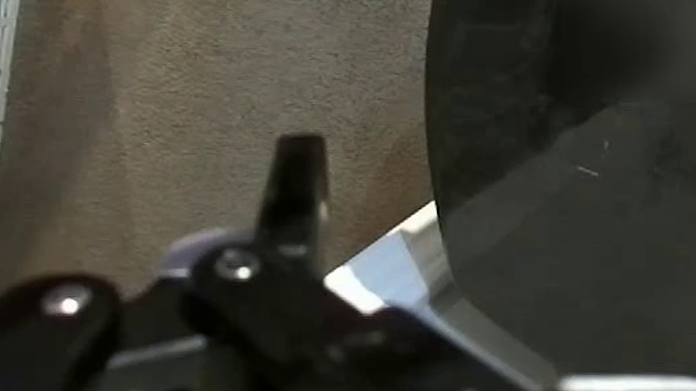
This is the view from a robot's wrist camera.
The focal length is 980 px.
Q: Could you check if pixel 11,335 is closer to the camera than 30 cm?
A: Yes.
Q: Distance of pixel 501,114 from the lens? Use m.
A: About 0.549 m.
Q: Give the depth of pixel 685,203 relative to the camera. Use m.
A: About 0.512 m.
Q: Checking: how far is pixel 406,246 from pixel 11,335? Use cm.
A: About 60.5 cm.
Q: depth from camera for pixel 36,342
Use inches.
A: About 4.1 in.
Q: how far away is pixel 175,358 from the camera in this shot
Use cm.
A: About 11.5 cm.
